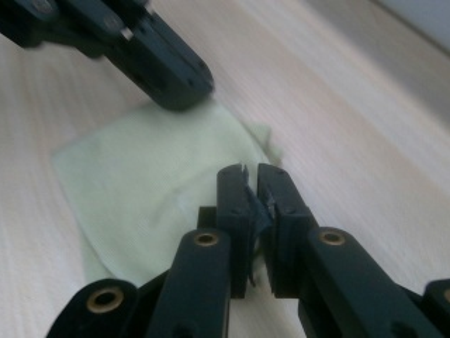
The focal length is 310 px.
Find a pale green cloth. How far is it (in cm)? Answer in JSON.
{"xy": [135, 172], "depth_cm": 15.0}
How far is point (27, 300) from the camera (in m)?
0.129
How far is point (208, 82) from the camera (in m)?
0.136
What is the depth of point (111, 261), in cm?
12.3
